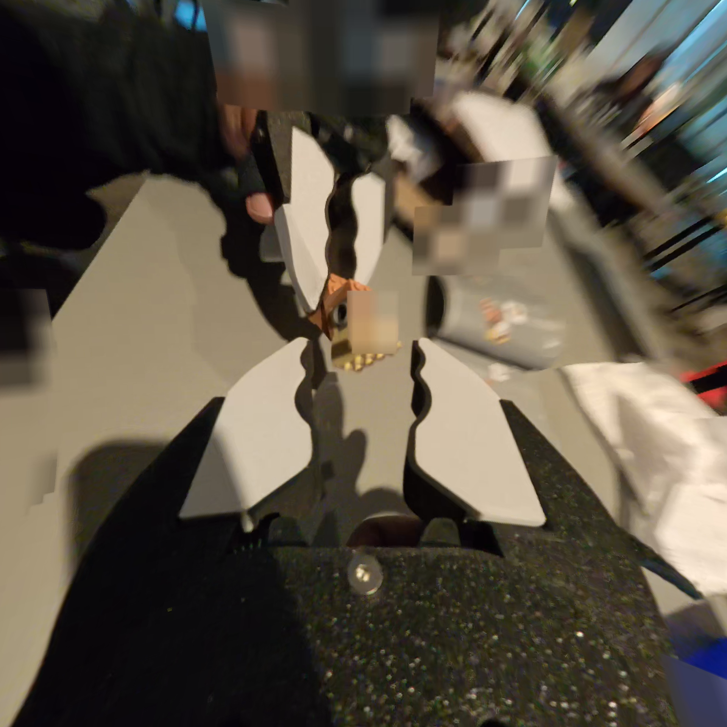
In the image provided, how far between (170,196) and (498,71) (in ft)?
15.860

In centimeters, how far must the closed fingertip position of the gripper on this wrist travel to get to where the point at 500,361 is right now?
21.4

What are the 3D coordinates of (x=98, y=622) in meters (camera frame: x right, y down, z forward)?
(-0.041, 0.040, 0.047)

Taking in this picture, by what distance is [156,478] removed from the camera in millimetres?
68

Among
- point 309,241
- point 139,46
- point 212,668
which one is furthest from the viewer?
point 139,46

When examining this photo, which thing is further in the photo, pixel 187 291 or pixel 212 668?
pixel 187 291

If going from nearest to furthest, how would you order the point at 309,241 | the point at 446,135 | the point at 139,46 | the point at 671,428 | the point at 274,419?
the point at 274,419
the point at 309,241
the point at 139,46
the point at 671,428
the point at 446,135

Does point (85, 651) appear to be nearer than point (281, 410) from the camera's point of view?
Yes

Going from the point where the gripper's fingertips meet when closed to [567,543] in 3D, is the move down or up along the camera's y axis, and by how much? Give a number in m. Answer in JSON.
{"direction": "down", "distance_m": 0.044}

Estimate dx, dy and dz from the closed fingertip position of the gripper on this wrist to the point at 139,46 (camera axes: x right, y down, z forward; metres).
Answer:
(-0.146, -0.198, 0.056)

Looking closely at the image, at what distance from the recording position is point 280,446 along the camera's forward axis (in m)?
0.076

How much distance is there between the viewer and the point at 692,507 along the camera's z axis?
11.21 inches

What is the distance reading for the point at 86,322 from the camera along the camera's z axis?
6.69 inches

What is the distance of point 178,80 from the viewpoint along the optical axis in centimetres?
20.5

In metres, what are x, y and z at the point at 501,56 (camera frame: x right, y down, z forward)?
(1.519, -3.374, 3.357)

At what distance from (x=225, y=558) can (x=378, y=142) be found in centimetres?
22.9

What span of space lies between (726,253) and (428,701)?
637.7 cm

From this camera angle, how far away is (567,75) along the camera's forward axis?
2.750 meters

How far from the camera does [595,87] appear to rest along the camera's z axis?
8.762ft

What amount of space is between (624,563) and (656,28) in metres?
7.612

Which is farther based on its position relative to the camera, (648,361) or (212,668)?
(648,361)

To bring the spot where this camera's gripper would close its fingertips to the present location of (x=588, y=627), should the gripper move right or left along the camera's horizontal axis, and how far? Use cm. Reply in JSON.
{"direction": "right", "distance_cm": 3.3}

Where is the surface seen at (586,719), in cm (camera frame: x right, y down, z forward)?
(2.7, 4.3, 3.7)

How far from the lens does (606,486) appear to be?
29.2cm

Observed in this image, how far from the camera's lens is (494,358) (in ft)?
0.999

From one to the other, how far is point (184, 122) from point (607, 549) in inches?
12.42
